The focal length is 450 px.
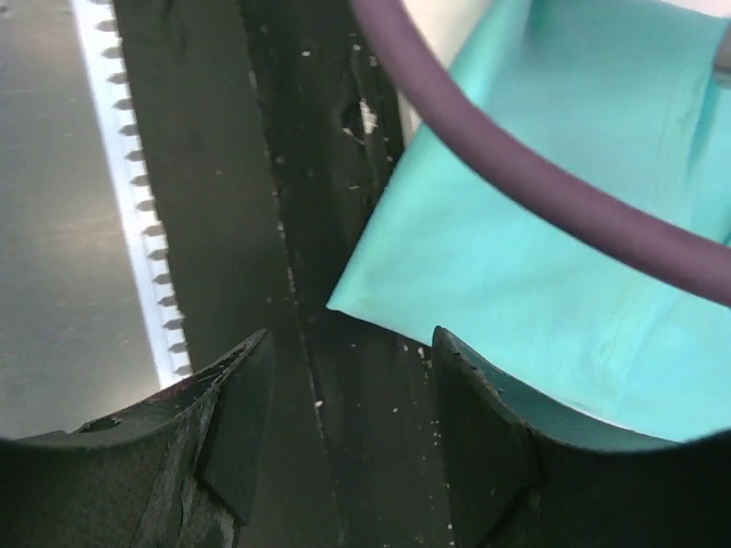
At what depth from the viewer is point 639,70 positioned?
0.769 ft

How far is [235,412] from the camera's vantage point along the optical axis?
98mm

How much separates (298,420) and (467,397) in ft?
0.446

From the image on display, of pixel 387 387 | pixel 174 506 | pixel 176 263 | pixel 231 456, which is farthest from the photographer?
pixel 387 387

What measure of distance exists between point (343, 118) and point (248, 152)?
0.159 feet

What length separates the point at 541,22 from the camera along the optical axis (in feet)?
0.733

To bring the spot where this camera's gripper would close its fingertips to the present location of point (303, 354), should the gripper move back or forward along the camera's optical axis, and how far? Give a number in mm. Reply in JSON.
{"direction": "forward", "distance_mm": 67}

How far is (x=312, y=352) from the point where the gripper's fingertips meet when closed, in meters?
0.074

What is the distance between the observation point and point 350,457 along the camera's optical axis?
0.743 feet

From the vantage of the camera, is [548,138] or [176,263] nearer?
[176,263]

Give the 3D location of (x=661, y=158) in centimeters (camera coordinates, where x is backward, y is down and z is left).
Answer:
(-24.5, -6.6, -16.4)

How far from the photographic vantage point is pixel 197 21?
194 millimetres

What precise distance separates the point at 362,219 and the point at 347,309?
0.045 m

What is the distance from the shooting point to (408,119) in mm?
224

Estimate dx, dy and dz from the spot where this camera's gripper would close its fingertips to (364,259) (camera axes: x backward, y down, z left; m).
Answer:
(-0.064, -0.029, -0.003)

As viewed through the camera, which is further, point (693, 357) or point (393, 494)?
point (693, 357)

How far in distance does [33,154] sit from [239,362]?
0.149m

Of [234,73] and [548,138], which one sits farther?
[548,138]

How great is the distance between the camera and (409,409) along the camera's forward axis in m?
0.233

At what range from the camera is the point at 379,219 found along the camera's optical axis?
21.2 centimetres

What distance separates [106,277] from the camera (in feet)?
0.635

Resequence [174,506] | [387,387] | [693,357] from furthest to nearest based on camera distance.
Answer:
[693,357], [387,387], [174,506]

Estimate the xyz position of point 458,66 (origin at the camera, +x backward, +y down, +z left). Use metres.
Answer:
(-0.200, -0.095, -0.042)

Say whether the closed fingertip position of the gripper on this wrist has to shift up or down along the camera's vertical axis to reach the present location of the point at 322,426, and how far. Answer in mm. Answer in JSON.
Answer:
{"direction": "down", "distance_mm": 54}

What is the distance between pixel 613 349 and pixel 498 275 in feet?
0.280

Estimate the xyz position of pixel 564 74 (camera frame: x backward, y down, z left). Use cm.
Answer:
(-22.9, -10.5, -10.3)

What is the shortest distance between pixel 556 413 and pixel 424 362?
154 mm
